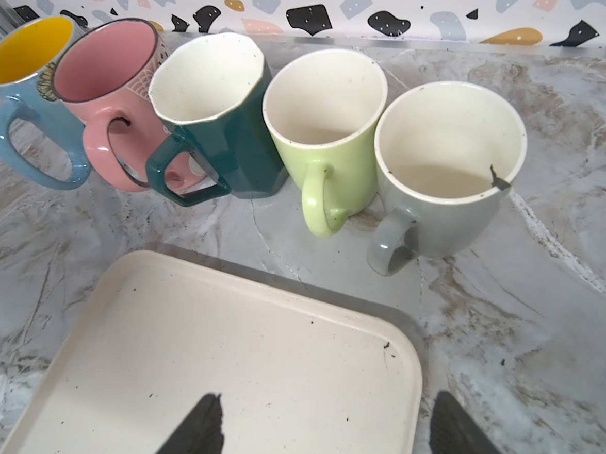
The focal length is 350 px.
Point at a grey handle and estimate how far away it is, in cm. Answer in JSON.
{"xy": [394, 238], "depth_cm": 18.7}
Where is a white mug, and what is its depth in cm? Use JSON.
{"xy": [449, 131], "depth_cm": 22.8}
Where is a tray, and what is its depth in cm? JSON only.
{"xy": [181, 330], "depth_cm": 27.4}
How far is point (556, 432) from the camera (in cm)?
20.6
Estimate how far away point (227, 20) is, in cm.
47.4
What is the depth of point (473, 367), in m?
0.229
